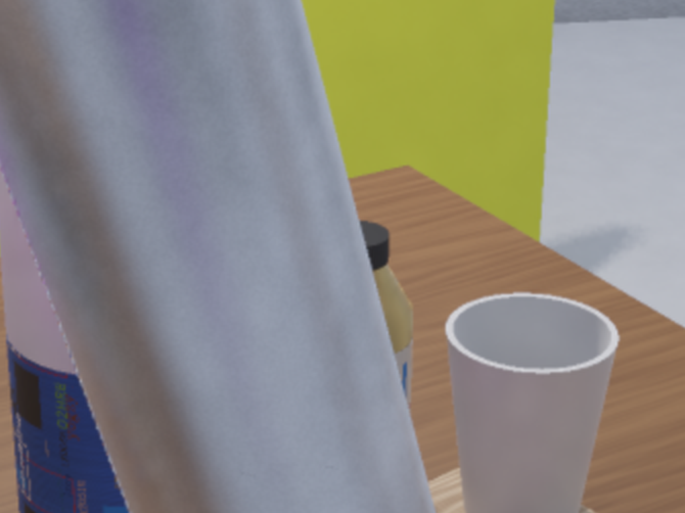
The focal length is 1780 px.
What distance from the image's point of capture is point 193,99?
339 millimetres

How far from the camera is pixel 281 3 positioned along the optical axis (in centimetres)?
35.0

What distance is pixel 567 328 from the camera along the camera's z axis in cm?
83.9

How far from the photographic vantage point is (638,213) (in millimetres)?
2770

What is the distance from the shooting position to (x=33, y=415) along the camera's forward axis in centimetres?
66.0

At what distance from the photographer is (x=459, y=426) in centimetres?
81.9

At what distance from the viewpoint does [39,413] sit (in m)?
0.66

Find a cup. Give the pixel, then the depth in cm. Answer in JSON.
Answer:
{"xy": [524, 409], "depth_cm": 78.5}

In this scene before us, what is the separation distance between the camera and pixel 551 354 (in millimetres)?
847
